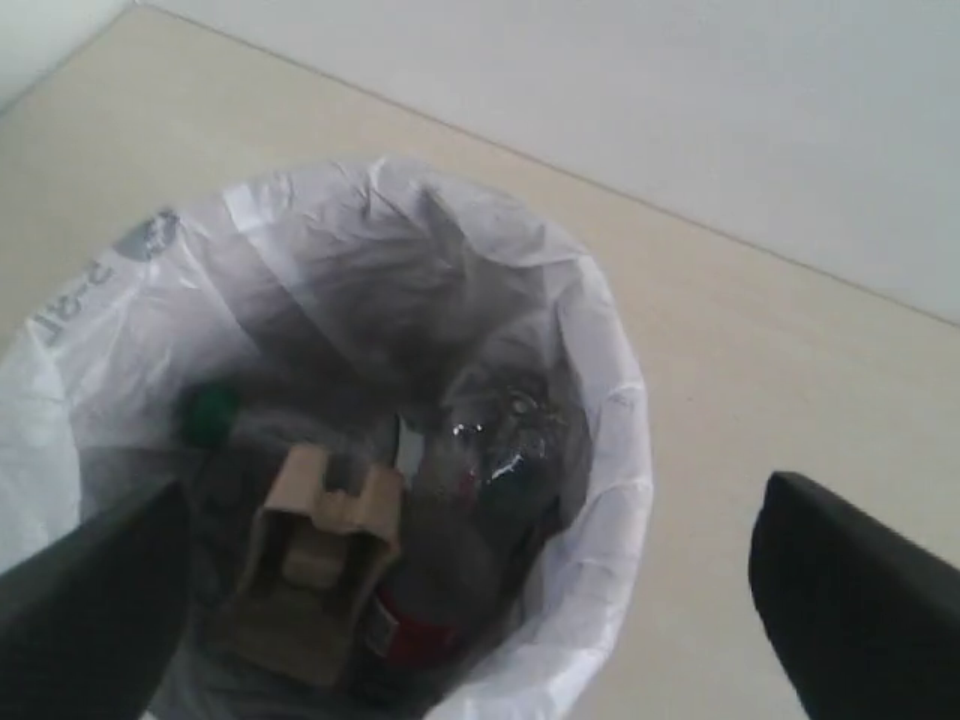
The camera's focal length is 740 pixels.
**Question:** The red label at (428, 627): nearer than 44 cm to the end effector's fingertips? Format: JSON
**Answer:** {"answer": true}

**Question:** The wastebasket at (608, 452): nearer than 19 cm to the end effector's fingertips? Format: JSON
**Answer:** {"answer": true}

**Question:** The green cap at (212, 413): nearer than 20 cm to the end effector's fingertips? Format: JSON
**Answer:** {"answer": false}

